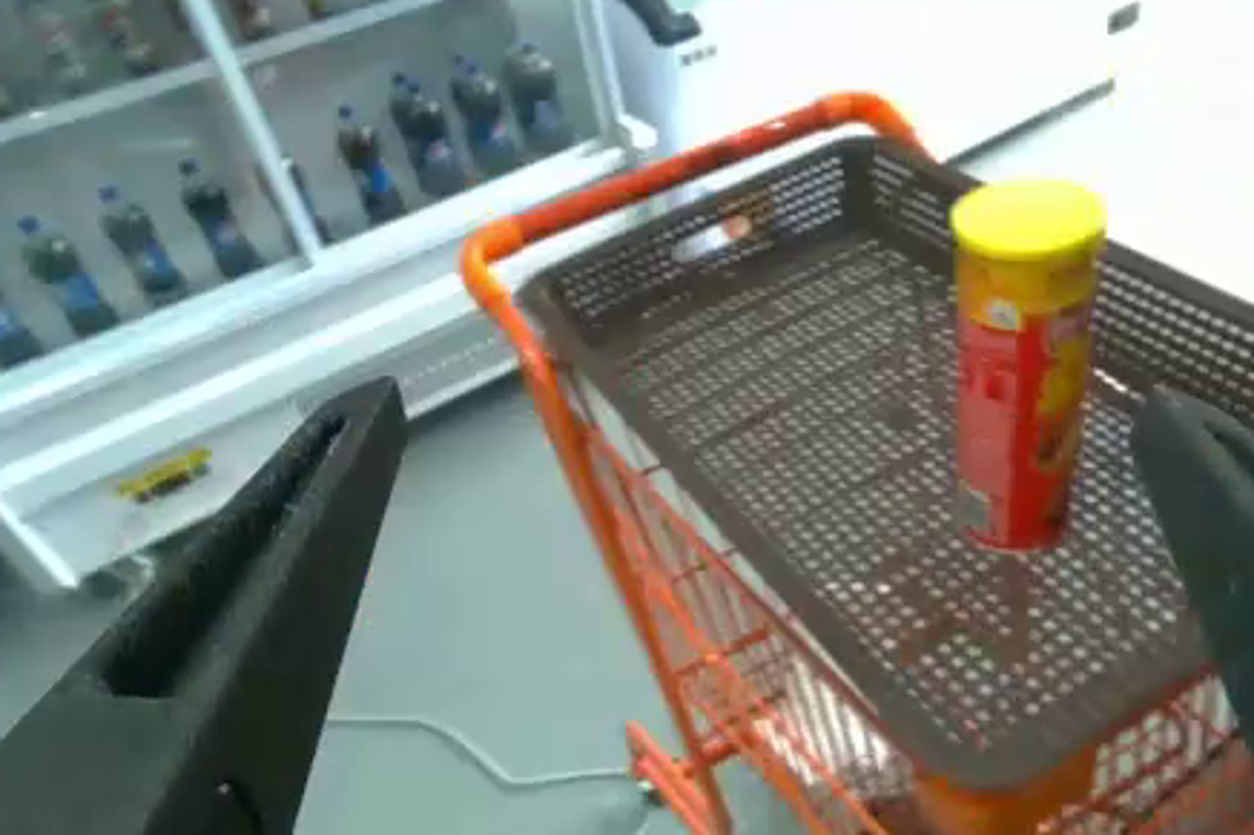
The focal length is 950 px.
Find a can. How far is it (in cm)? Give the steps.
Location: (1023, 225)
Endpoints: (959, 365), (1089, 365)
Span in the image = 1089 - 959 = 130 px
Real span ~ 6.5 cm
Distance = focal length * real span / span in the image = 950 * 6.5 / 130 = 47.5 cm
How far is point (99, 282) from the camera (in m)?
1.592
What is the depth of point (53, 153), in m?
1.487
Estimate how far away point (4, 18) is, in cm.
142.3
